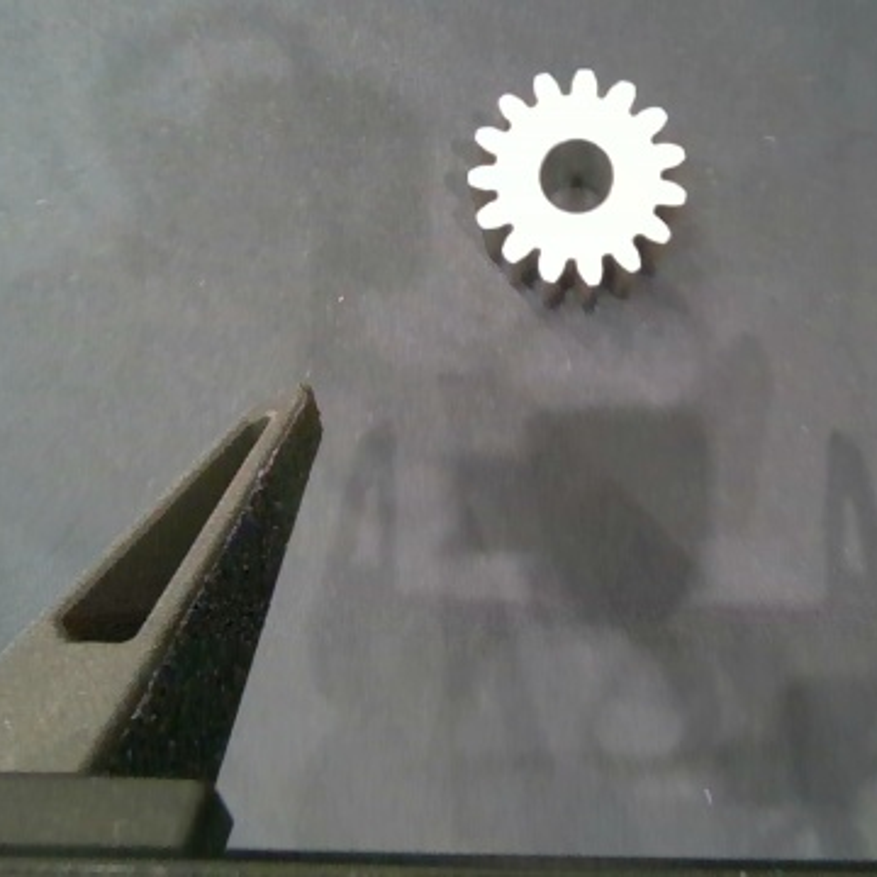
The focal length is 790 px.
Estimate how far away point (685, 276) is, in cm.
18.0
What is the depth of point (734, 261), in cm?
18.0
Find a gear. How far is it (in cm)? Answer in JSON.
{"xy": [578, 186], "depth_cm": 17.4}
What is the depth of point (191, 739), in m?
0.08
